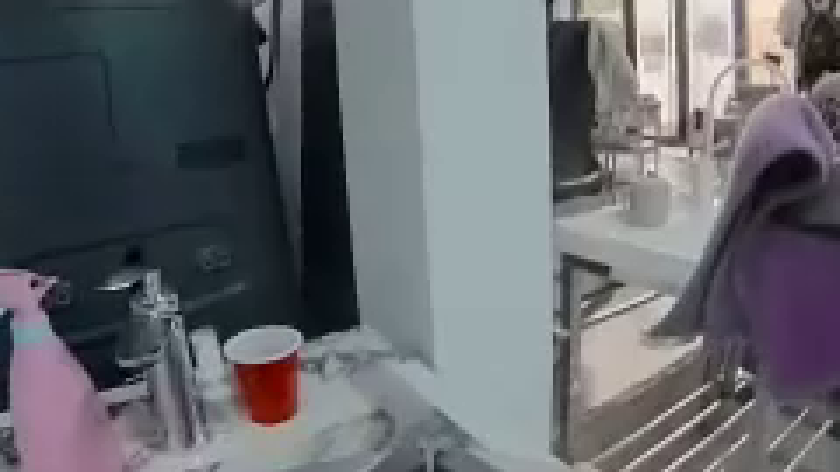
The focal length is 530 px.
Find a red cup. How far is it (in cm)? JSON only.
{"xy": [260, 368], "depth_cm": 44.3}
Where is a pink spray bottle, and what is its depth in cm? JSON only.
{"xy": [54, 407], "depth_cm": 33.4}
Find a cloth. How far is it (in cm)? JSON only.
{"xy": [820, 263], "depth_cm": 18.2}
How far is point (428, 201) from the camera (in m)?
0.608
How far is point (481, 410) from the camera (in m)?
0.702
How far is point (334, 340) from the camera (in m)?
0.557
